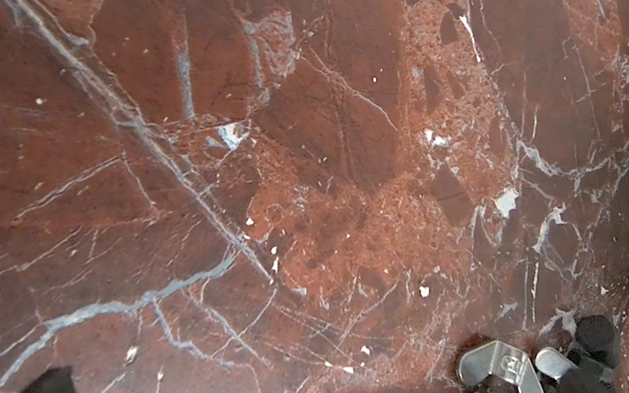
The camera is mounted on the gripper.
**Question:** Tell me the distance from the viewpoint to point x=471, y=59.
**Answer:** about 259 millimeters

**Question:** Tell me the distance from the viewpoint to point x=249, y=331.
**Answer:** about 193 millimeters

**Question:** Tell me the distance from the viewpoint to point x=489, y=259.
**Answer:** about 270 millimeters

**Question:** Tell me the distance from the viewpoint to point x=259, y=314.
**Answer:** about 195 millimeters

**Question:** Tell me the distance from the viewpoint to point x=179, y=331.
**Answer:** about 179 millimeters

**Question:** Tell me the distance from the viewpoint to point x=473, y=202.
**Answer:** about 263 millimeters

